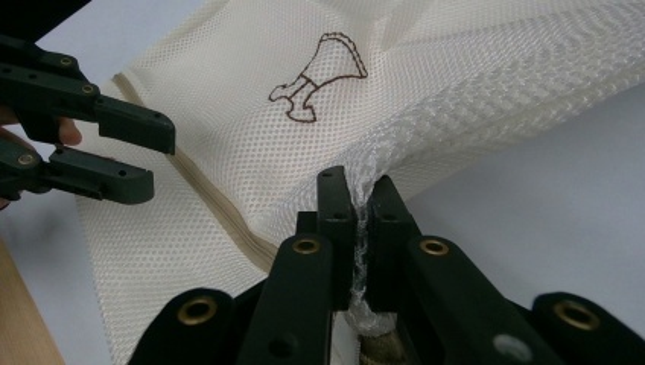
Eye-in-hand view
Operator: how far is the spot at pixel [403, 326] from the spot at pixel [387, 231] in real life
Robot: 2.1 cm
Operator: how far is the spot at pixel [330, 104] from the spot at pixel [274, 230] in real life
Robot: 9.8 cm
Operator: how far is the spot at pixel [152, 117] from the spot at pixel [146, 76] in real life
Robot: 17.6 cm
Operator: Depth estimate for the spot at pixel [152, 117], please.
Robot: 17.0 cm
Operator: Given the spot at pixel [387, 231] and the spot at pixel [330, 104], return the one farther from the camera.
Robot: the spot at pixel [330, 104]
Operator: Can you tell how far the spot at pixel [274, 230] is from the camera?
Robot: 19.0 cm
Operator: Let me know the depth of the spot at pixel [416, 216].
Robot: 19.4 cm
